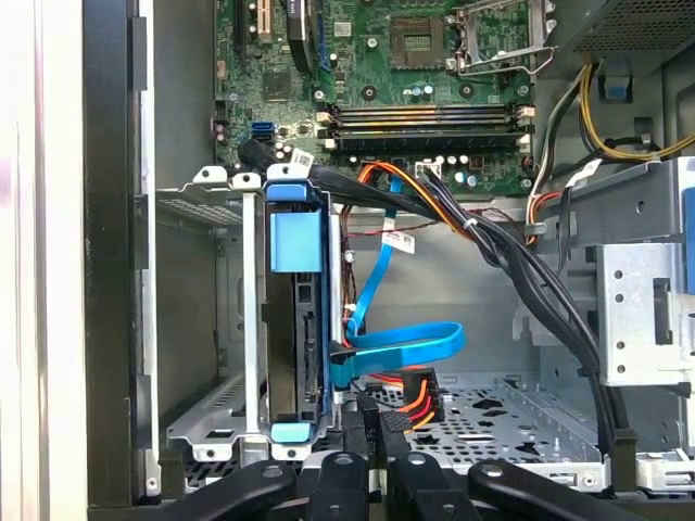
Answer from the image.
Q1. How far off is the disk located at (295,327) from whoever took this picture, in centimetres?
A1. 19.4

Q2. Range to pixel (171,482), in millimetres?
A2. 178

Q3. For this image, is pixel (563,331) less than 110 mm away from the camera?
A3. No.

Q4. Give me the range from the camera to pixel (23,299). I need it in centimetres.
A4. 35.3

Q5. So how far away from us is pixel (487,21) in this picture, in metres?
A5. 0.330

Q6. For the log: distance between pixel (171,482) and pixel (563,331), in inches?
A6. 7.7

